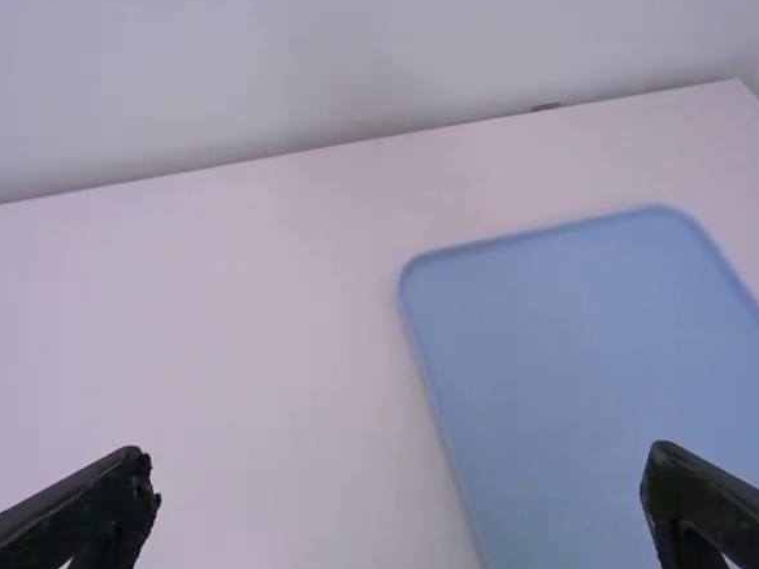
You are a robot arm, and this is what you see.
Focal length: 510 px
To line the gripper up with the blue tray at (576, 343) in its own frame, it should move 13.3 cm to the right and 12.9 cm down.
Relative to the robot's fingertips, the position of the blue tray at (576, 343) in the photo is higher.
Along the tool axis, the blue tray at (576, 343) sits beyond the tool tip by 25.1 cm.
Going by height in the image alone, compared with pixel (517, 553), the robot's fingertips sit higher.
